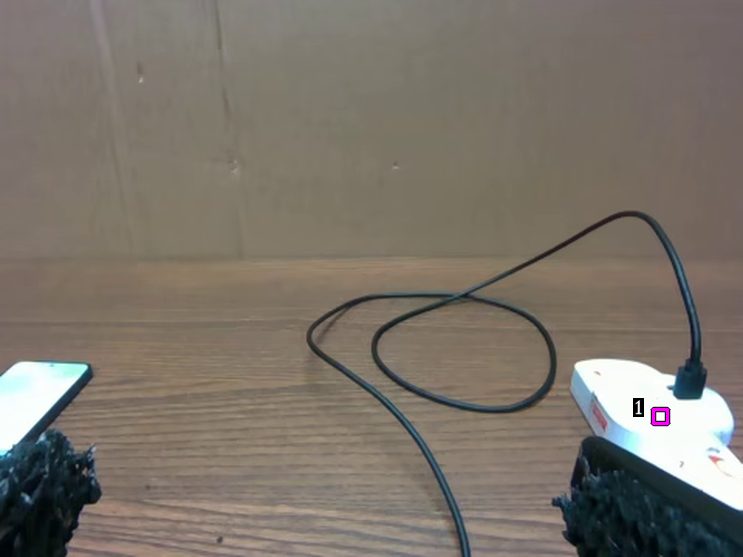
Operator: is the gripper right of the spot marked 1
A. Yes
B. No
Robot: B. No
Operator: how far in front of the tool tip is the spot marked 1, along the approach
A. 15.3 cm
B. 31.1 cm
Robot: A. 15.3 cm
